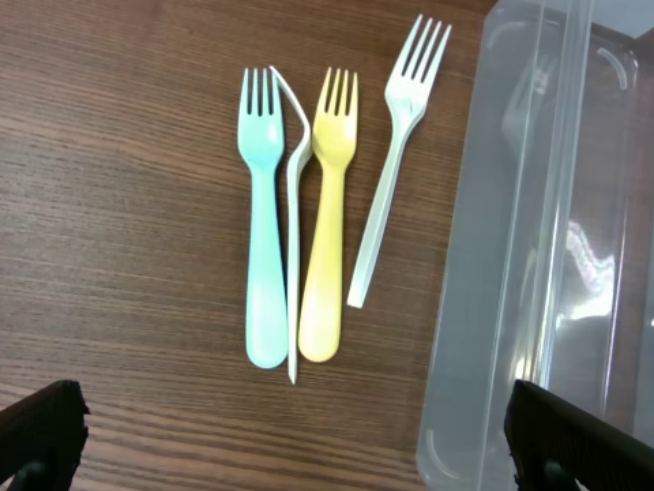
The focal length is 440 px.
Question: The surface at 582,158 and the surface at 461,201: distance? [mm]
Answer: 91 mm

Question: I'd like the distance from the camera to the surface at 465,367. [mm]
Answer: 255 mm

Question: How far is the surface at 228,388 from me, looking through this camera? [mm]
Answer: 225 mm

